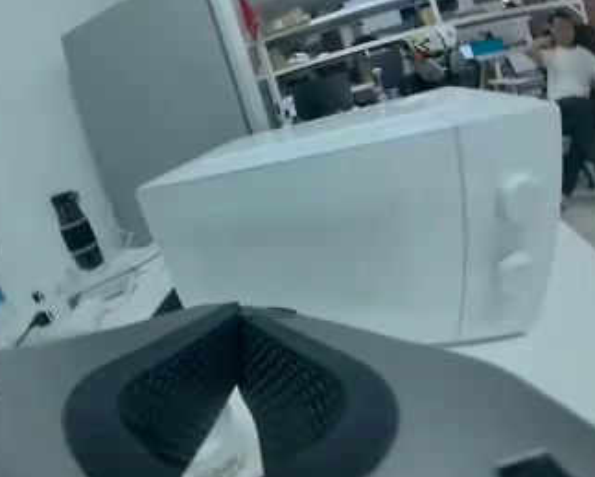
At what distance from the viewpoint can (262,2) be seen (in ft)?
7.939

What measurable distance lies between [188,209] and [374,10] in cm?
327.7

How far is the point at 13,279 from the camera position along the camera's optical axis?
20.56 inches

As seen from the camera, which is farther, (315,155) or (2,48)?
(2,48)

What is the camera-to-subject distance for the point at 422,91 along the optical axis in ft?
4.827

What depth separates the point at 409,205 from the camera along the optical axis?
0.249 metres

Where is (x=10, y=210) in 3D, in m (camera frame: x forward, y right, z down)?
(0.506, -0.753, -0.026)

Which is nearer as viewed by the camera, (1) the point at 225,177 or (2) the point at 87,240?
(1) the point at 225,177

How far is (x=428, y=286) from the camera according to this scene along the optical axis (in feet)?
0.941

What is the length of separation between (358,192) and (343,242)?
0.176 feet

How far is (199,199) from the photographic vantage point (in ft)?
0.961

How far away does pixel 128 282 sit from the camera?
0.590 meters

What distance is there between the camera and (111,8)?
47.6cm

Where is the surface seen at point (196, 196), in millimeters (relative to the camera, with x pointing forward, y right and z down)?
(292, -112, -44)

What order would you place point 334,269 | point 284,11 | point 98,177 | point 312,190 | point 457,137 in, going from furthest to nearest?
point 284,11 → point 98,177 → point 334,269 → point 312,190 → point 457,137

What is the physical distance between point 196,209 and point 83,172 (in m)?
0.747

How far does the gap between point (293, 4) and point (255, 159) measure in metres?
3.615
